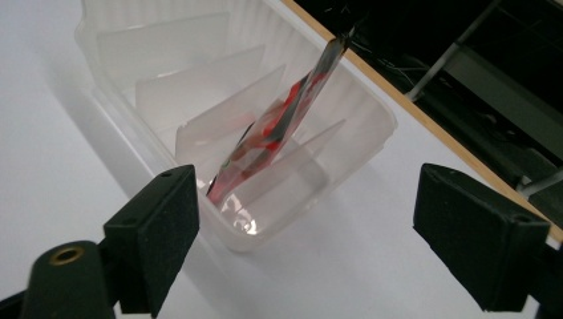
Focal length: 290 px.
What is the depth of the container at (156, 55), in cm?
24.6
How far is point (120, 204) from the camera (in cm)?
21.0
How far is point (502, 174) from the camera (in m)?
1.583
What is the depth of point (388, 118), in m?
0.219
